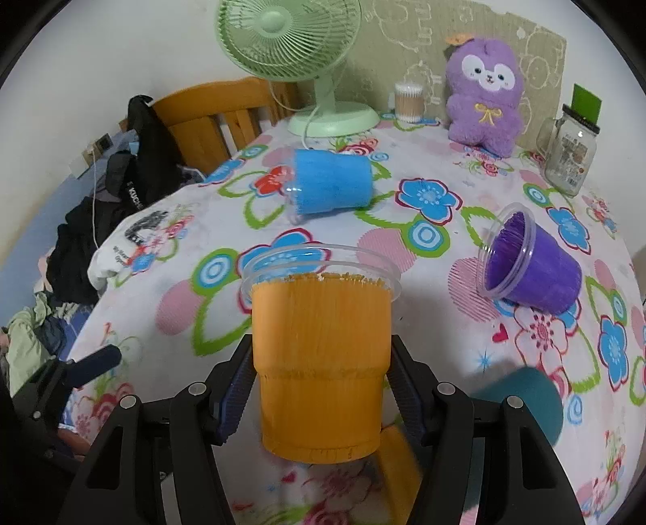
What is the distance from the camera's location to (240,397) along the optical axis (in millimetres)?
84

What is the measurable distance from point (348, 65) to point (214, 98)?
377 millimetres

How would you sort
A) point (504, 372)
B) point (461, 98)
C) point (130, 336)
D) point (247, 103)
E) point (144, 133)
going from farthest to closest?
point (144, 133) → point (247, 103) → point (461, 98) → point (130, 336) → point (504, 372)

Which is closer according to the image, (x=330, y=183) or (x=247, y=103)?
(x=330, y=183)

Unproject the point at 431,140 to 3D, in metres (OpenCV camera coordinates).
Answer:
(0.180, -0.221, 0.332)

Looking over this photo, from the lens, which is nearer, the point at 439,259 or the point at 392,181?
the point at 439,259

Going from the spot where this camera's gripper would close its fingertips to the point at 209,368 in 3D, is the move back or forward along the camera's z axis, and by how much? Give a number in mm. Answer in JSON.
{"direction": "forward", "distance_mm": 40}

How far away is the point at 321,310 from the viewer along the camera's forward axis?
8.5 centimetres

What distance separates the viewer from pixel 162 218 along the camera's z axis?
18.23 inches

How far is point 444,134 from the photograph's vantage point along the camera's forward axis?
0.35 metres

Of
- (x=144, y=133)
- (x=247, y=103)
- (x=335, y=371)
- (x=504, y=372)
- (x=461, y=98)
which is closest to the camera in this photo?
(x=335, y=371)

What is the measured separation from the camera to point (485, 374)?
138mm

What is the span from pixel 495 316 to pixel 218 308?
9.06 inches

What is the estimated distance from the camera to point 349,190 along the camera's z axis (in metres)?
0.21

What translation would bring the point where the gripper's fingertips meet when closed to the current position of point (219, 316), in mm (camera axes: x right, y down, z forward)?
(-87, -2, 67)

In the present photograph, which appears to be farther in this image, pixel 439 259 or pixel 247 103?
pixel 247 103

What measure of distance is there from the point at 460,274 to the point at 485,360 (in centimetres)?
7.6

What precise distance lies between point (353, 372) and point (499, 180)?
33.7cm

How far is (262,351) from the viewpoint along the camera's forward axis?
0.293 feet

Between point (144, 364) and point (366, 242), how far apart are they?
0.23 metres

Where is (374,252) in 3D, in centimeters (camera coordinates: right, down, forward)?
(4.6, -2.1, 21.1)

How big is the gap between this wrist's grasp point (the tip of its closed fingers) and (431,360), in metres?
0.08

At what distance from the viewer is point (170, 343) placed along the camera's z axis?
185mm

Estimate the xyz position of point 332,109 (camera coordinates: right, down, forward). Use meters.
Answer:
(0.020, -0.302, 0.376)

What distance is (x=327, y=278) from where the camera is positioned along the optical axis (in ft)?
0.29

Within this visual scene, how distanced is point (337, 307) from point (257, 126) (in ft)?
2.19

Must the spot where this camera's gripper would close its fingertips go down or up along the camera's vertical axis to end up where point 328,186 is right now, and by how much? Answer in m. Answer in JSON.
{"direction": "up", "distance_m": 0.115}
